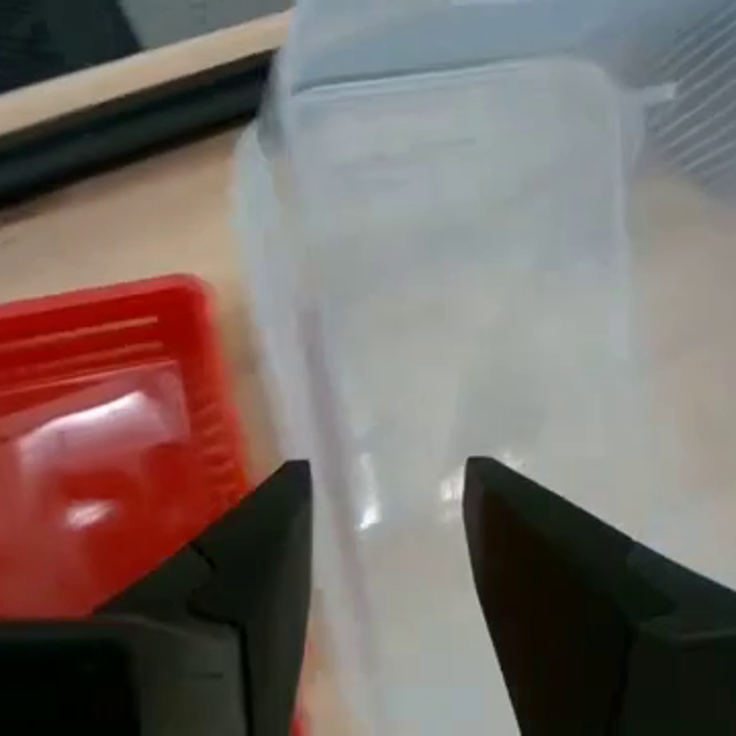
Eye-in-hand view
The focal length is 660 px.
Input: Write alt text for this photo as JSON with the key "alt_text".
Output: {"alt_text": "Two black gripper fingers over a clear plastic container, with a red tray to the left on a light tan surface"}
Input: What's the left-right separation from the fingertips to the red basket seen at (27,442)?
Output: left by 0.124 meters
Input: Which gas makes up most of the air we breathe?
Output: Nitrogen
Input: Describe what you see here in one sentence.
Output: A slightly blurry view past two dark gripper fingers shows a see-through plastic container beside a shiny red tray on a pale tan surface.
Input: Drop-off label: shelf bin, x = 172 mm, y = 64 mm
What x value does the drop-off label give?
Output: 172 mm
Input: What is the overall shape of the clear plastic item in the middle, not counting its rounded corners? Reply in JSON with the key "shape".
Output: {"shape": "rectangular"}
